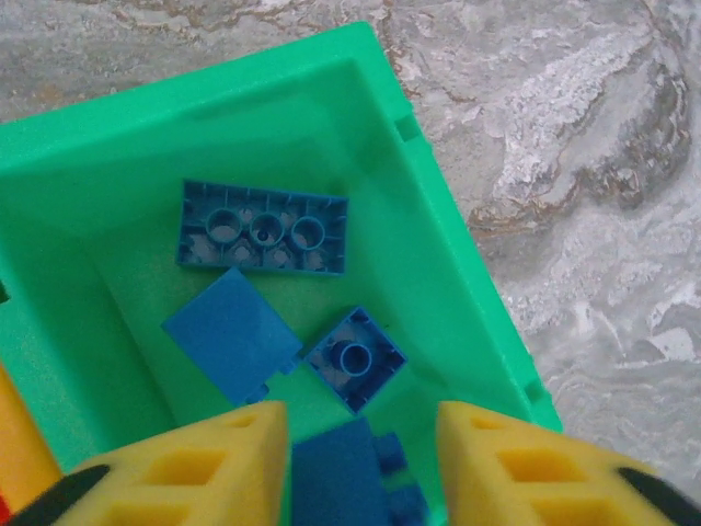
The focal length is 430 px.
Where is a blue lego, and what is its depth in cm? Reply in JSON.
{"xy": [242, 227], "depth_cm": 16.2}
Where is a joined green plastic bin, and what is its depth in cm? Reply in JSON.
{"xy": [310, 114], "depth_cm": 14.0}
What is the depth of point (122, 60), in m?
0.179
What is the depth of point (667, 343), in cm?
25.2
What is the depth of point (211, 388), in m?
0.174
